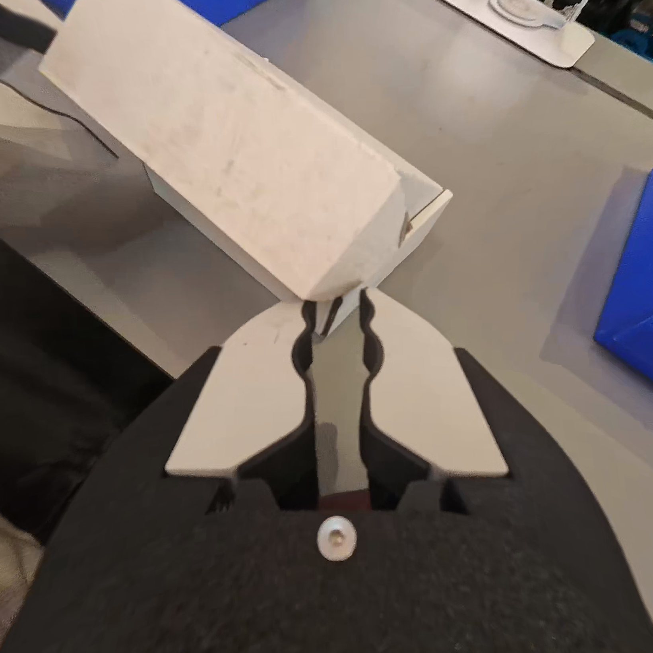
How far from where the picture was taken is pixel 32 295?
249 mm

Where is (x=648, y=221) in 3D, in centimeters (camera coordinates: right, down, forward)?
(27.4, -9.0, 25.5)

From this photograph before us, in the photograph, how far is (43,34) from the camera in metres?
0.151

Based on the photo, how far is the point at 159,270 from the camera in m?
0.195

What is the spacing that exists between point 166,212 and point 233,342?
0.524 feet

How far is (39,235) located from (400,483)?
0.775 feet

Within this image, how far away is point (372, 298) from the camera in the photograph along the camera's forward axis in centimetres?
11.6

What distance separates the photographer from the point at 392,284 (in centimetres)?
21.7

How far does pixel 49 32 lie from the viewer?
0.493 feet

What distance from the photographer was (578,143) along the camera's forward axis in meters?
0.328

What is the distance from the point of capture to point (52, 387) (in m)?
0.229

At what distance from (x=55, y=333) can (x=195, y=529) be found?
26.1 centimetres

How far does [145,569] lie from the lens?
1.90 inches

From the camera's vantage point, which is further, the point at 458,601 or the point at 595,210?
the point at 595,210

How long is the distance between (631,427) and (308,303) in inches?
9.11

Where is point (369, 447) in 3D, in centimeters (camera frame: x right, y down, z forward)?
(1.0, 2.7, 7.3)

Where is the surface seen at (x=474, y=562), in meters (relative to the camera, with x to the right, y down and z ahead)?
(0.022, 0.034, 0.047)

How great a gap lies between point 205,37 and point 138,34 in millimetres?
28

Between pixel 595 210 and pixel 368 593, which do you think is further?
pixel 595 210

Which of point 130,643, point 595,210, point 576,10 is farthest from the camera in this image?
point 576,10

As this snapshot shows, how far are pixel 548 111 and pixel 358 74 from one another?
0.223 meters

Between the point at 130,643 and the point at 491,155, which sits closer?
the point at 130,643

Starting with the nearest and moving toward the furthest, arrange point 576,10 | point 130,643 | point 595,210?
1. point 130,643
2. point 595,210
3. point 576,10
